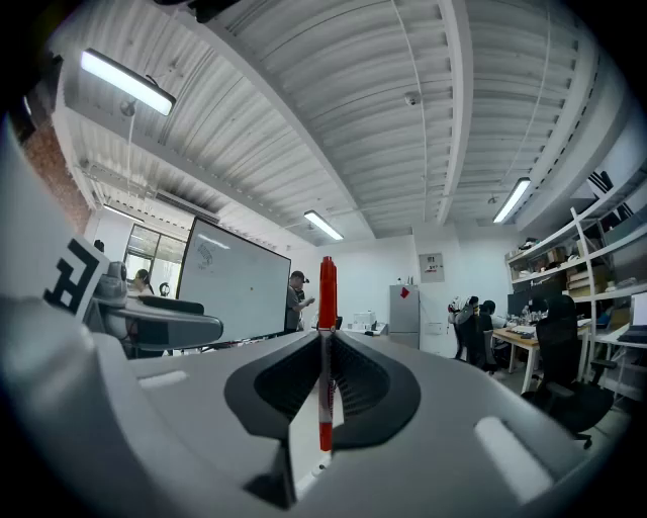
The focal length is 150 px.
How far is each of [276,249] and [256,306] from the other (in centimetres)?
402.0

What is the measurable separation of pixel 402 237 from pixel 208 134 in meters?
3.782

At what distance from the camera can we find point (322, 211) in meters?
2.897

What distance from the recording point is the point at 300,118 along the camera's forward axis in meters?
1.094

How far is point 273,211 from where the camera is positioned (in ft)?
9.683

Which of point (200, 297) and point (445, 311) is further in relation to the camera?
point (445, 311)

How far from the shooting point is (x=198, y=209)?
2.502 metres

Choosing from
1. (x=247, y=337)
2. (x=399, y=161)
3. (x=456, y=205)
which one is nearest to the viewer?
(x=247, y=337)

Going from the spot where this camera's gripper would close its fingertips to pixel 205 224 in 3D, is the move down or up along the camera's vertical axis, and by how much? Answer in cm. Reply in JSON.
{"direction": "up", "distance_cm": 28.6}

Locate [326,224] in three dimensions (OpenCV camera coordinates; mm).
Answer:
(2, -555, 2498)

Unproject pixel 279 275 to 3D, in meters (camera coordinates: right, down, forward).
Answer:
(-0.504, 0.197, 1.618)

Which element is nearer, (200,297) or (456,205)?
(200,297)

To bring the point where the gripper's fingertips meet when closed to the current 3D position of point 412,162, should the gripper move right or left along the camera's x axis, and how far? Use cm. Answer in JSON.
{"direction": "right", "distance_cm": 109.2}

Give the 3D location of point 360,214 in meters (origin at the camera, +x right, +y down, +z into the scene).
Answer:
(0.598, -0.739, 2.568)

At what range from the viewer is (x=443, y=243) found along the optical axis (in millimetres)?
2565

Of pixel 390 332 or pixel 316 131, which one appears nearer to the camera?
pixel 316 131

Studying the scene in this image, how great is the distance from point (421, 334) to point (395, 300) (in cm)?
86.4

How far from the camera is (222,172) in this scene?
6.024 ft

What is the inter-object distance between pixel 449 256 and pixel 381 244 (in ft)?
4.774

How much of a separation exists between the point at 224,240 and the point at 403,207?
2772 mm

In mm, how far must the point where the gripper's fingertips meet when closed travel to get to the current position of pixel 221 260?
1185

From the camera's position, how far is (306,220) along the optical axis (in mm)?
3210

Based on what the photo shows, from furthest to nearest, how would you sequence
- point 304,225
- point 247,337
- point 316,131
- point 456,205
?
1. point 304,225
2. point 456,205
3. point 316,131
4. point 247,337

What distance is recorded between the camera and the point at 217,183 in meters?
1.958

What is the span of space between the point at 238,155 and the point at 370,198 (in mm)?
2060

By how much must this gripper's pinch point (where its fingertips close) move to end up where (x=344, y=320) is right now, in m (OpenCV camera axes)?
(0.427, 1.382, 3.244)

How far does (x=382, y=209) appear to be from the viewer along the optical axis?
2.688m
